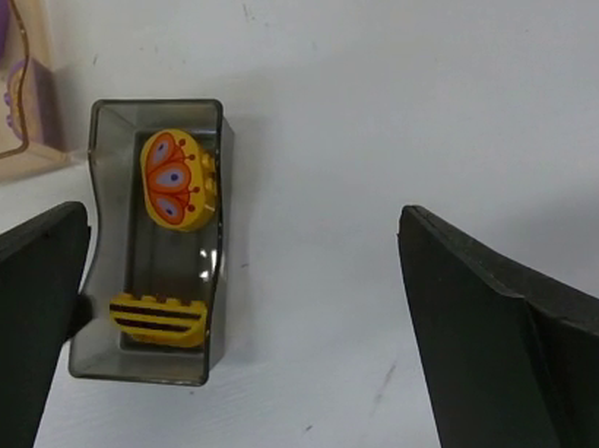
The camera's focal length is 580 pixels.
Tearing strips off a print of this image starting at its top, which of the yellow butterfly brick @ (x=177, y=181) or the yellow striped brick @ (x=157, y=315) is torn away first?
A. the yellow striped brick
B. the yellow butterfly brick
B.
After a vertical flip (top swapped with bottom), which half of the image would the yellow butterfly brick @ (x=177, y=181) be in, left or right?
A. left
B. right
A.
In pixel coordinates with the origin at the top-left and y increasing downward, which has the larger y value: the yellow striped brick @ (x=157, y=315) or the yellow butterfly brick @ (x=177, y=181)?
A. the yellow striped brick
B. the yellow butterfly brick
A.
